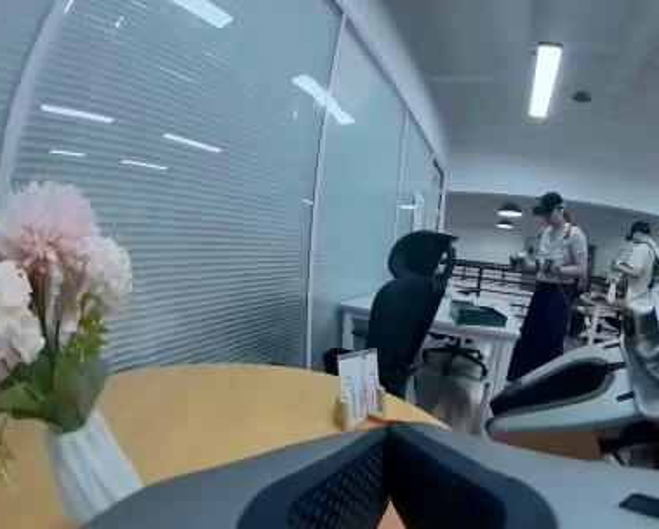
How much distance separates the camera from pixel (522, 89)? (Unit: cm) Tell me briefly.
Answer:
Somewhere near 256 cm.
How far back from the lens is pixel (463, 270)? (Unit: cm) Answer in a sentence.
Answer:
The camera is 392 cm from pixel (463, 270).
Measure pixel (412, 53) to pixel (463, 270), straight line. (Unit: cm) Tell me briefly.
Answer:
Somewhere around 317 cm.
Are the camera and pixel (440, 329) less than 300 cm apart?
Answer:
yes
